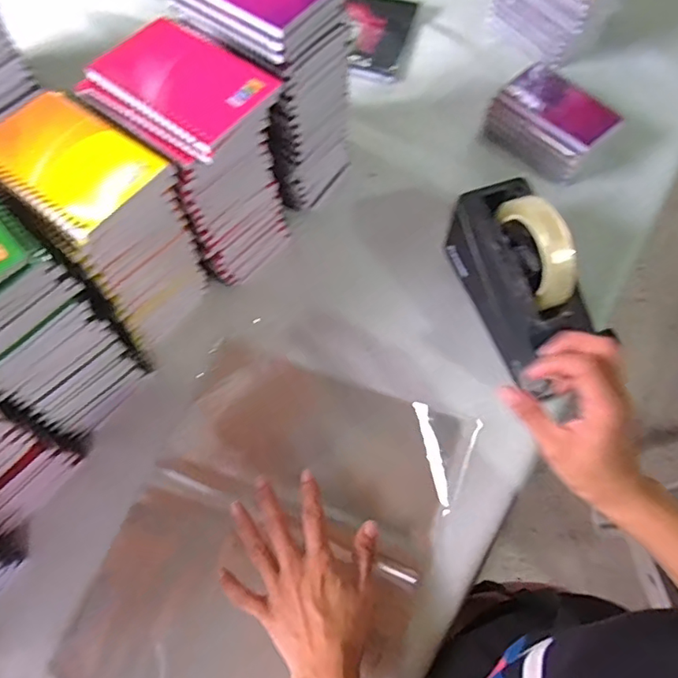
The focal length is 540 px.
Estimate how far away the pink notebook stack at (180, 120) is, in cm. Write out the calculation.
Edge pixels: (132, 35), (286, 242)
Physical span ≈ 24.2 cm
Span in the image = √((286 − 132)² + (242 − 35)²) = 258 px
Distance from the camera = focal length × physical span / span in the image = 540 × 24.2 / 258 = 50.7 cm
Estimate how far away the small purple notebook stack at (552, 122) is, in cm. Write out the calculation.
Edge pixels: (498, 91), (597, 160)
Physical span ≈ 14.4 cm
Span in the image = √((597 − 498)² + (160 − 91)²) = 121 px
Distance from the camera = focal length × physical span / span in the image = 540 × 14.4 / 121 = 64.3 cm
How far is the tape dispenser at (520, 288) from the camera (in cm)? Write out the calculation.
Edge pixels: (454, 208), (554, 395)
Physical span ≈ 19.8 cm
Span in the image = √((554 − 454)² + (395 − 208)²) = 212 px
Distance from the camera = focal length × physical span / span in the image = 540 × 19.8 / 212 = 50.4 cm
